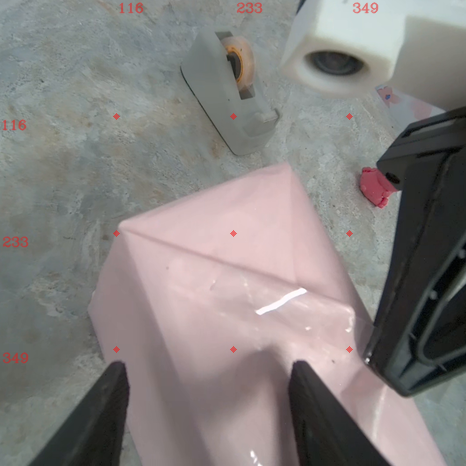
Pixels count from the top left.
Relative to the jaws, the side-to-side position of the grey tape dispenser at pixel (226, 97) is 1.3 cm right.
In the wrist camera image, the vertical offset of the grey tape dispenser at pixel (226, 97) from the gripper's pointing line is 3.8 cm up.
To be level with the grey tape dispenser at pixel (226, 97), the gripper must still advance 24.0 cm.
